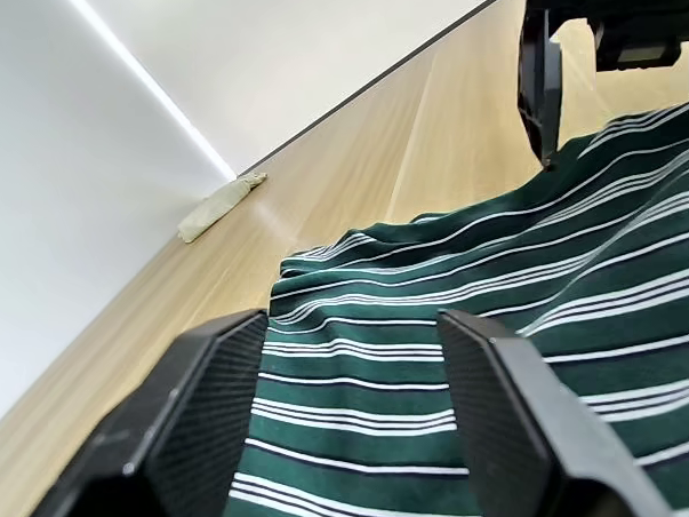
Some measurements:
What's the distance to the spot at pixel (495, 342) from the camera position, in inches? It's 2.7 in away.
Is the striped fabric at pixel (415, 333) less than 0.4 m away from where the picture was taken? yes
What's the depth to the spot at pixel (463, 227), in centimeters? Its depth is about 23.3 cm.
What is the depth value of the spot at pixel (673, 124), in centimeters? It's 18.0 cm away.
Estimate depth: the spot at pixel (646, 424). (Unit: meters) Depth: 0.111 m.
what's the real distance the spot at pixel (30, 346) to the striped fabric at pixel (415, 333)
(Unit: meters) Best guess: 0.701 m.
